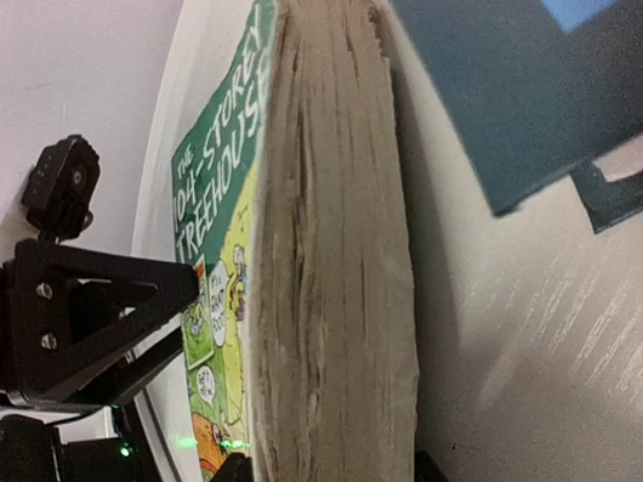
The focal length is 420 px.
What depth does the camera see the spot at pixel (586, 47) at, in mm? ~67 millimetres
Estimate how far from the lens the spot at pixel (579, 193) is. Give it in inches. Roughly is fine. ~3 inches
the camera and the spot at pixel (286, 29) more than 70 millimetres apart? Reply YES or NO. YES
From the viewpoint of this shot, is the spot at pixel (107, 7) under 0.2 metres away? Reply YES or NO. NO
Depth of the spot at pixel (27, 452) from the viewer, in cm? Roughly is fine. ~24 centimetres
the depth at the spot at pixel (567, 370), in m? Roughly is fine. ~0.07 metres
